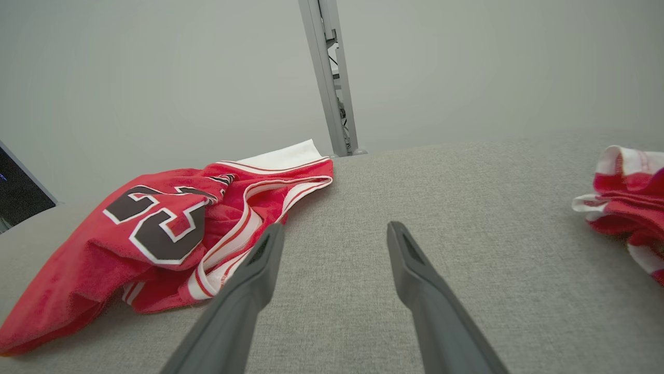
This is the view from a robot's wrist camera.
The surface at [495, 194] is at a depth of 8.9 inches.
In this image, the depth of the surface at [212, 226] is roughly 8.3 inches.
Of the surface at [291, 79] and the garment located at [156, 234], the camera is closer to the garment located at [156, 234].
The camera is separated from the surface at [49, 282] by 6.7 inches.
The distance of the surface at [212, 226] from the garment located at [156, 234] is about 2.0 inches.
